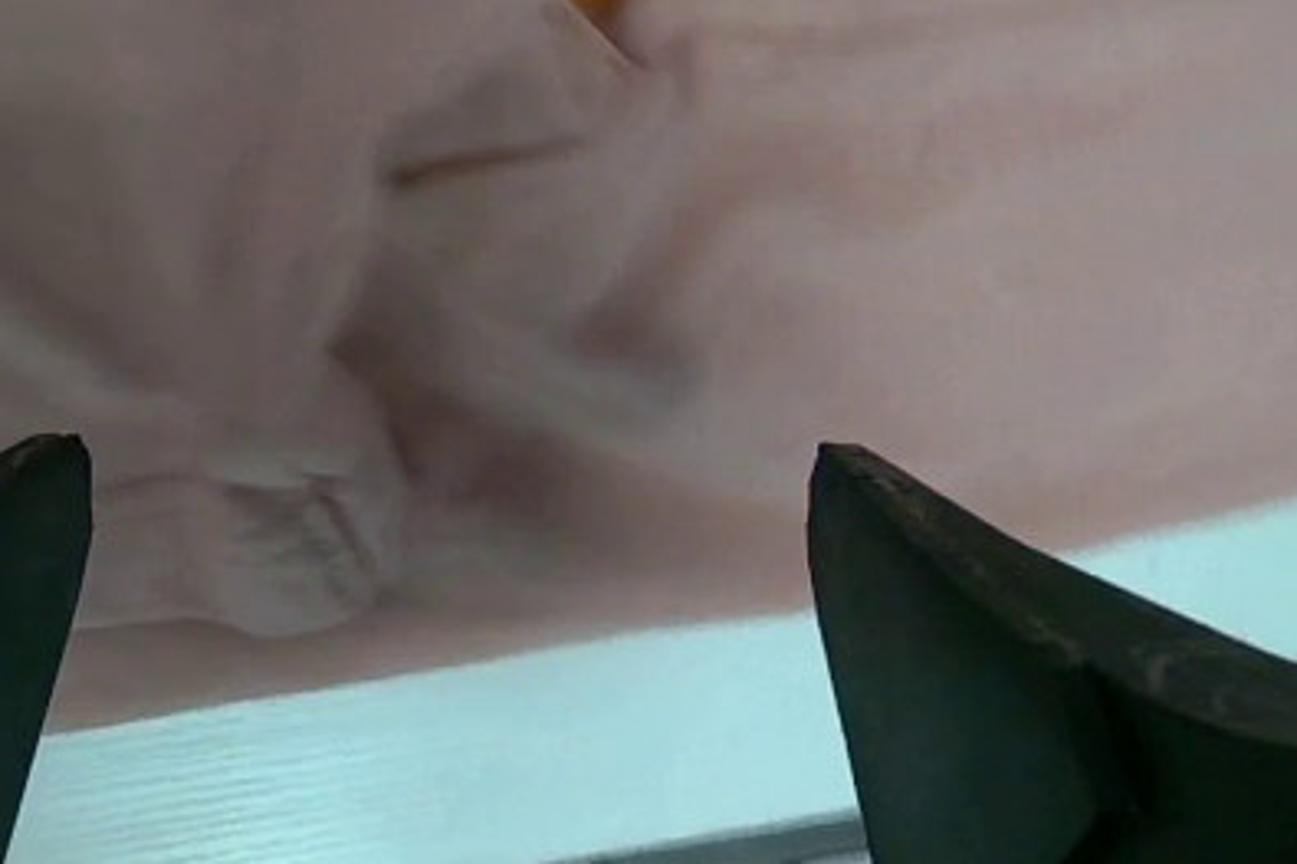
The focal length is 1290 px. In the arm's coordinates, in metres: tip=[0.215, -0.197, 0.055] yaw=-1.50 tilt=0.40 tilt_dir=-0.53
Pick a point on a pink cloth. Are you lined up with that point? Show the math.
Pink cloth: at (11, 18)
Where the gripper would land: (387, 301)
Offset right in the image ≈ -0.042 m
Offset up in the image ≈ 0.045 m
Image right, in the arm's axes = (cos(yaw), sin(yaw)) = (cos(-1.50), sin(-1.50)) = (0.071, -0.997)
Image up, in the arm's axes = (-sin(yaw), cos(yaw)) = (0.997, 0.071)
Move = offset right * image right + offset up * image up = -0.042 * (0.071, -0.997) + 0.045 * (0.997, 0.071) = (0.042, 0.045) m
New position = tip + move = (0.215, -0.197) + (0.042, 0.045) = (0.257, -0.152) m
Length of the move = sqrt(0.042^2 + 0.045^2) = 0.062 m
Lined up (within 0.02 m)? 0.062 >= 0.02, so no
